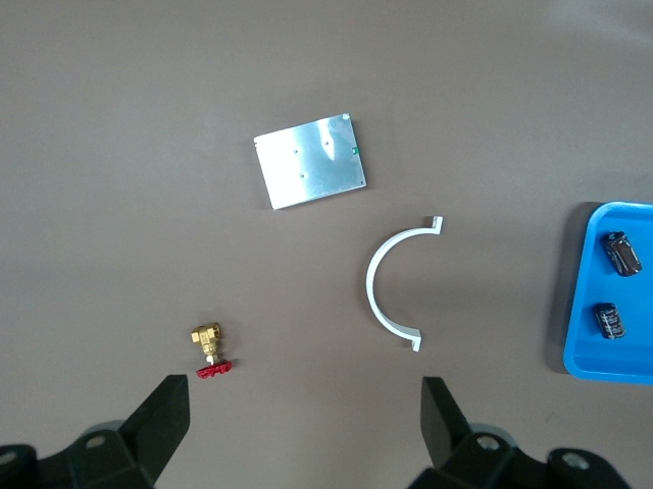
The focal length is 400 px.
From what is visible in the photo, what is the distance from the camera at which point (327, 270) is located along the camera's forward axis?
0.586 metres

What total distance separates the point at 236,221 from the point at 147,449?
474 millimetres

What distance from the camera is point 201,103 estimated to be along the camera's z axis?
0.550 m

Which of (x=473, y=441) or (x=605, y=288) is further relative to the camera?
(x=605, y=288)

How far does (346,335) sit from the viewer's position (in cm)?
60.1

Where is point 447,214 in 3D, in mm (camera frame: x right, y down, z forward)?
(171, -50, 573)

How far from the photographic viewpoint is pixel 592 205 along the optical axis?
1.875 feet

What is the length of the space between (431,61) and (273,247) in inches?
13.41

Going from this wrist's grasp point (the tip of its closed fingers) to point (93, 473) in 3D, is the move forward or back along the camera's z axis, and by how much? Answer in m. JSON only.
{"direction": "back", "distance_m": 0.075}

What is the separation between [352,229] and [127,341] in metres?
0.385

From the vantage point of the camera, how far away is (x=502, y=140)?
21.96 inches

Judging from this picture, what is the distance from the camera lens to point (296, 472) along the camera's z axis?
2.085 feet

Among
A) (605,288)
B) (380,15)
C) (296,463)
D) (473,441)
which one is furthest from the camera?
(296,463)

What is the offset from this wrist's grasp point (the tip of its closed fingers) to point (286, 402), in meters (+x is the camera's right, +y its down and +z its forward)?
(-0.058, 0.179, 0.453)

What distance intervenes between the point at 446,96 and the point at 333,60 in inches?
6.49

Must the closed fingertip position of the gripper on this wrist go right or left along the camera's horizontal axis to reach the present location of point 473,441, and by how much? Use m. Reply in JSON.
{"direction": "right", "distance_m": 0.049}

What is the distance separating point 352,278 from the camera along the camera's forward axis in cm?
58.8

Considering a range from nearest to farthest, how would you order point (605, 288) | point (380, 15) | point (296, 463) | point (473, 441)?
point (473, 441), point (380, 15), point (605, 288), point (296, 463)

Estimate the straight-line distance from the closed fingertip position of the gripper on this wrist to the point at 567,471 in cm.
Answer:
9.9

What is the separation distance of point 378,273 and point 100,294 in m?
0.417

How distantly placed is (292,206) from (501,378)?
1.368 feet

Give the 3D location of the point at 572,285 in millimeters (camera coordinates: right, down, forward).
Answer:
(365, 56, 590)

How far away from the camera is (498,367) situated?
0.608 m

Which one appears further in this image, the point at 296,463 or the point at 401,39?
the point at 296,463

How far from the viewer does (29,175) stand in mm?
563

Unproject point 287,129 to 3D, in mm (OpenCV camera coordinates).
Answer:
(-56, -156, 519)
